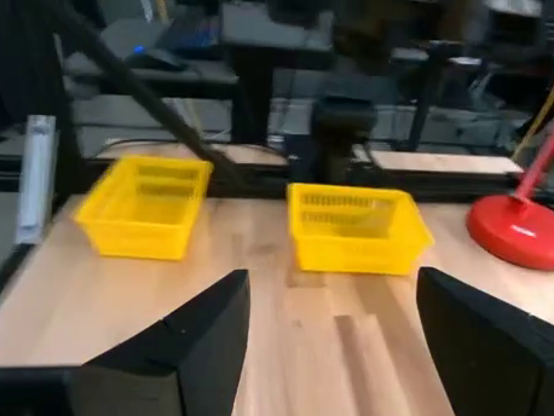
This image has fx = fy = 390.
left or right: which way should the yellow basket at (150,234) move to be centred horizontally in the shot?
Right
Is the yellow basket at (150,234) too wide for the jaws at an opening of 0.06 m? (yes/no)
Yes
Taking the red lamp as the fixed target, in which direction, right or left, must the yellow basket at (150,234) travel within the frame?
Right
